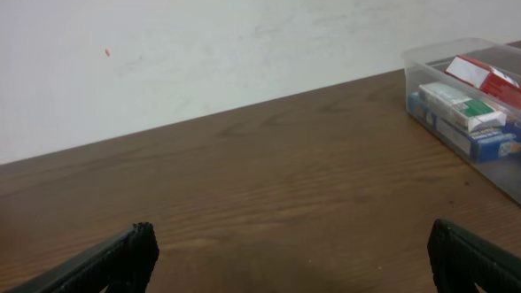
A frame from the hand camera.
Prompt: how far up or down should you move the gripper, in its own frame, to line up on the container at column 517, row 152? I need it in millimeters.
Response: Move 77 millimeters down.

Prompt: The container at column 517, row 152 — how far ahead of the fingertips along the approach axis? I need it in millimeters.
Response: Still 190 millimeters.

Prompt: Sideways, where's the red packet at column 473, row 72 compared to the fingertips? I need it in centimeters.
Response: My estimate is 24.4 centimeters to the right.

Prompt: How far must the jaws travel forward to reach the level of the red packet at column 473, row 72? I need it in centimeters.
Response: Around 29.9 centimeters forward.

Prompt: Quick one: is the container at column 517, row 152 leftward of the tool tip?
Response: nope

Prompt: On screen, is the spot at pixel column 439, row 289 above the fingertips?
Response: Nope.

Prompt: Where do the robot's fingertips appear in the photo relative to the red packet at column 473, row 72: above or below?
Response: In the photo, the robot's fingertips are below the red packet at column 473, row 72.

